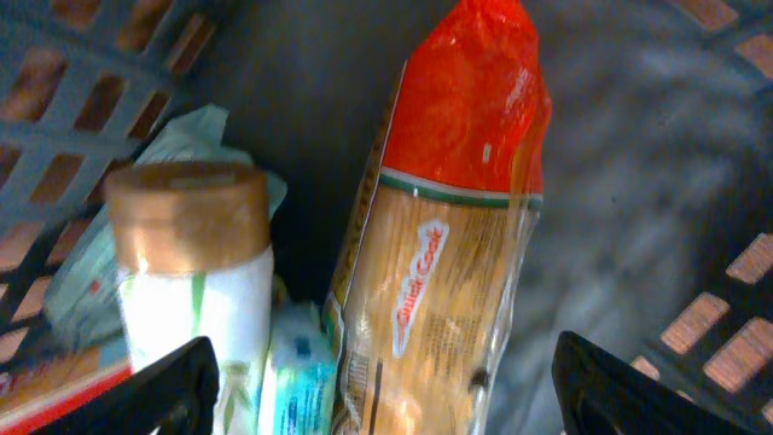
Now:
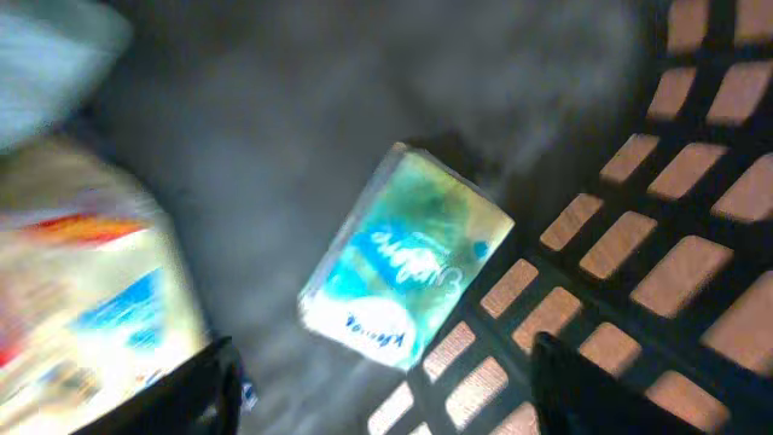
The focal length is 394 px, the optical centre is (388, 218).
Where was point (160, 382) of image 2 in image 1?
on the gripper
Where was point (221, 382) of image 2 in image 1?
on the gripper
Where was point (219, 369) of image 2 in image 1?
on the gripper
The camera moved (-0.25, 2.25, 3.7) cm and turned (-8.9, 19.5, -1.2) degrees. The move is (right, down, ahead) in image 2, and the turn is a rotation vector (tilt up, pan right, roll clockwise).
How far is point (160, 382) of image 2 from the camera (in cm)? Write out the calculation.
Match in image 1: it moves with the camera, so can't triangulate
Depth by eye ≈ 6.9 cm
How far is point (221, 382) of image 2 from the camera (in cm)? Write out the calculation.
Match in image 1: it moves with the camera, so can't triangulate
Depth by eye ≈ 8.6 cm
